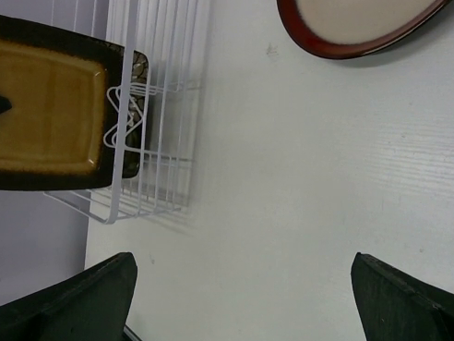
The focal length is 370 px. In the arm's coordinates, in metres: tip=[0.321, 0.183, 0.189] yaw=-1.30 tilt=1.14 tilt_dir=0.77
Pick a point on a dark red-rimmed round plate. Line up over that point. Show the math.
Dark red-rimmed round plate: pixel (321, 46)
Spot straight below the gripper: (421, 246)
Offset right in the picture ≈ -0.070 m
Offset up in the picture ≈ 0.176 m
Picture right, in the arm's axes = (cos(yaw), sin(yaw)) = (cos(-1.30), sin(-1.30)) = (0.267, -0.964)
Picture up, in the arm's axes = (-sin(yaw), cos(yaw)) = (0.964, 0.267)
Move = offset right * picture right + offset up * picture up = -0.070 * (0.267, -0.964) + 0.176 * (0.964, 0.267) = (0.151, 0.114) m
New position = tip + move = (0.321, 0.183) + (0.151, 0.114) = (0.472, 0.297) m
Length of the move = sqrt(0.151^2 + 0.114^2) = 0.189 m
Lined up to begin with (within 0.02 m)? 0.189 >= 0.02, so no
